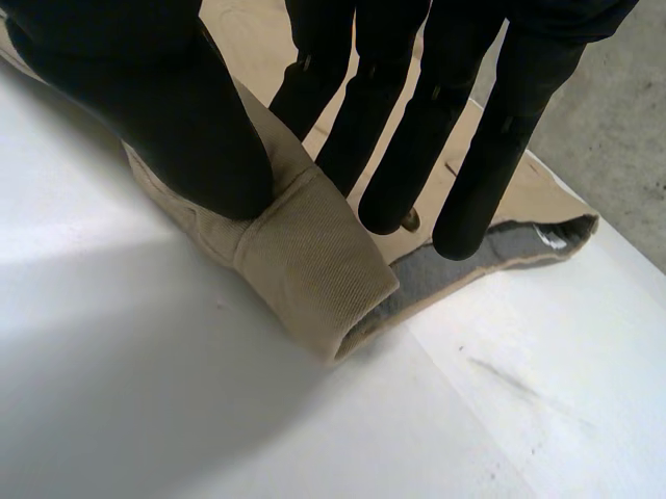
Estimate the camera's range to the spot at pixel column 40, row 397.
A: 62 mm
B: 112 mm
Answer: B
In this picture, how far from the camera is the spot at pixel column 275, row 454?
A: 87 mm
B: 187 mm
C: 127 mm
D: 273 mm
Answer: C
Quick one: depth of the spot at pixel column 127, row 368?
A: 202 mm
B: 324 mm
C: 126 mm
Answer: C
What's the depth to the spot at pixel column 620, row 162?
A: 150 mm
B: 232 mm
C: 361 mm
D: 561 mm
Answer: D
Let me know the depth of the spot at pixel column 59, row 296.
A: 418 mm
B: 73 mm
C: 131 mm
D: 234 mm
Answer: C
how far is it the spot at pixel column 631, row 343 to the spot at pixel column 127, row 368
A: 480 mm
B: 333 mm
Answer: B
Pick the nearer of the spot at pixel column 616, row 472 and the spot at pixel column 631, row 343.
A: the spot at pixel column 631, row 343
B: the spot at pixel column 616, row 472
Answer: B
